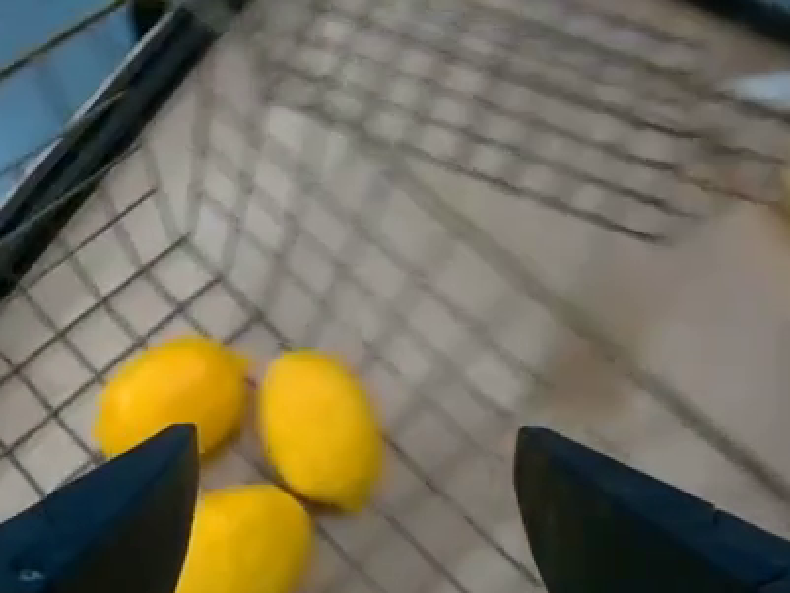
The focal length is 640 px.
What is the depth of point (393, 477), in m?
0.293
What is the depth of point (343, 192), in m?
0.348
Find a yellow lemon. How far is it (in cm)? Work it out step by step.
Position in the image: (178, 385)
Endpoints: (101, 396), (247, 396)
Size in the image = 247 - 101 = 146 px
Physical size: about 6.0 cm
Distance = focal length * physical size / size in the image = 640 * 6.0 / 146 = 26.3 cm
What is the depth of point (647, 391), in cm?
31.4
